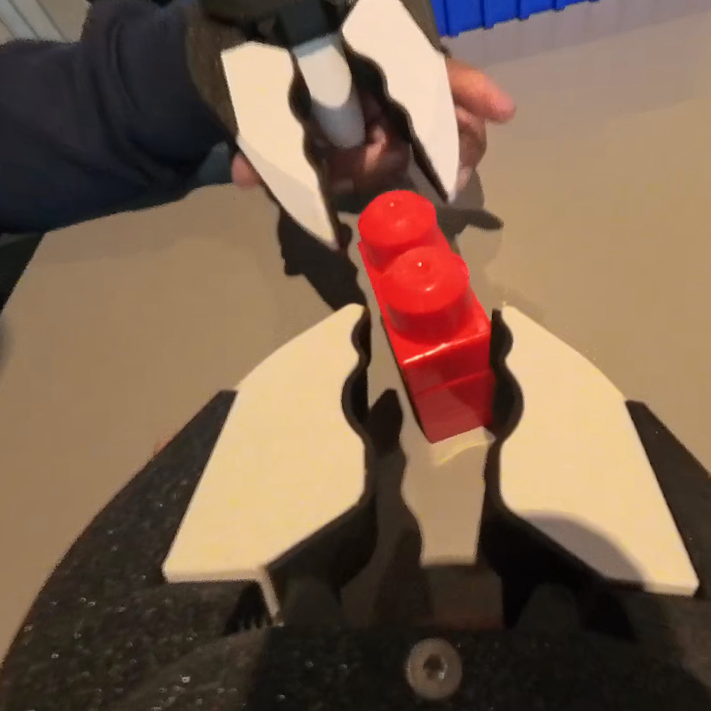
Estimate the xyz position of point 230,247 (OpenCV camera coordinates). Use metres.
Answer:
(-0.071, -0.067, 0.301)

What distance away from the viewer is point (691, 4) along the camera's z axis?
0.327 metres

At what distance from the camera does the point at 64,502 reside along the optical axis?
22.4cm

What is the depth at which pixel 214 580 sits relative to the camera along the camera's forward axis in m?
0.066

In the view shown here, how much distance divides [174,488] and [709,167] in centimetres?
29.4

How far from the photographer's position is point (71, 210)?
14.06 inches

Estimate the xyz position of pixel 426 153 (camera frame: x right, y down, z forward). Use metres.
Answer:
(0.027, -0.073, 0.163)

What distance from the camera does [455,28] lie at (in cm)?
39.5

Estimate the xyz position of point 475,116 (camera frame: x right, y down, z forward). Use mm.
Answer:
(59, -114, 212)

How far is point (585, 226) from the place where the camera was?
0.745ft

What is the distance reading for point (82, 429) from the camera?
0.809ft

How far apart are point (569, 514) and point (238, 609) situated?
4.8 centimetres

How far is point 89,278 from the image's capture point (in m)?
0.322

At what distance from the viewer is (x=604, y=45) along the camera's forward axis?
32.6 cm
